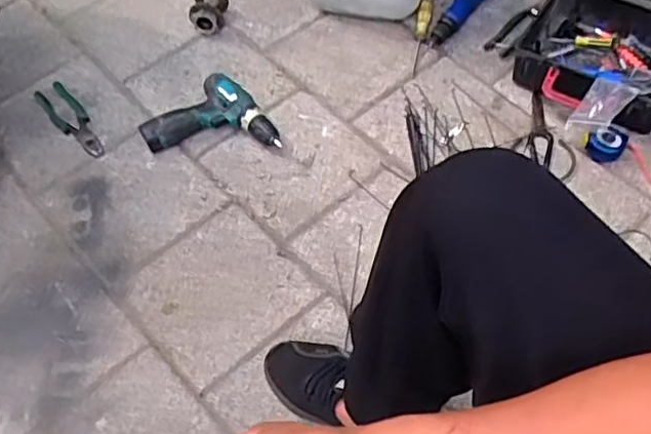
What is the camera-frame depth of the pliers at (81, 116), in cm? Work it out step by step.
Edges: (52, 85), (104, 152)
Physical span parallel to the image plane ≈ 15.7 cm
Span in the image = √((104 - 52)² + (152 - 85)²) = 85 px
Focal length ≈ 650 px
Depth = focal length · physical span / span in the image = 650 · 15.7 / 85 = 120.1 cm
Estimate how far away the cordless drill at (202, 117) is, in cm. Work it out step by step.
Edges: (139, 132), (277, 128)
Physical span parallel to the image plane ≈ 25.1 cm
Span in the image = √((277 - 139)² + (132 - 128)²) = 138 px
Depth = focal length · physical span / span in the image = 650 · 25.1 / 138 = 118.2 cm
